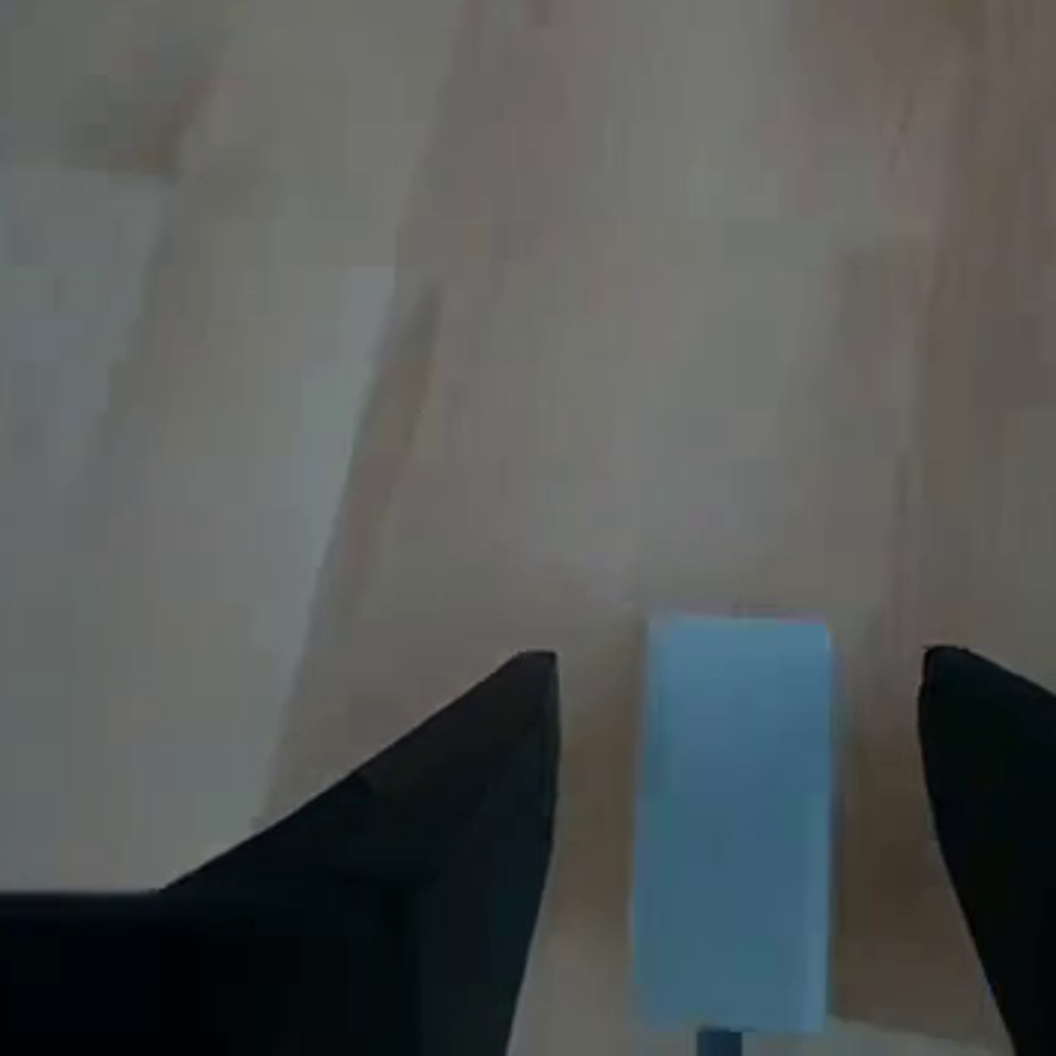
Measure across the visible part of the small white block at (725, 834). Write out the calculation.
True size ≈ 2.1 cm
Endpoints: (636, 832), (830, 838)
Size in the image = √((830 − 636)² + (838 − 832)²) = 194 px
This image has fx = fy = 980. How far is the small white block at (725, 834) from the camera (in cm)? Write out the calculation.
Depth = focal length × true size ÷ size in the image = 980 × 2.1 ÷ 194 = 10.6 cm
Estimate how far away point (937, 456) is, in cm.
15.0
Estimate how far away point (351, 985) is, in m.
0.05
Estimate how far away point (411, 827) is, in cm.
6.6
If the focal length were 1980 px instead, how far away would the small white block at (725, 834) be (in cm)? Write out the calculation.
Depth = focal length × true size ÷ size in the image = 1980 × 2.1 ÷ 194 = 21.4 cm
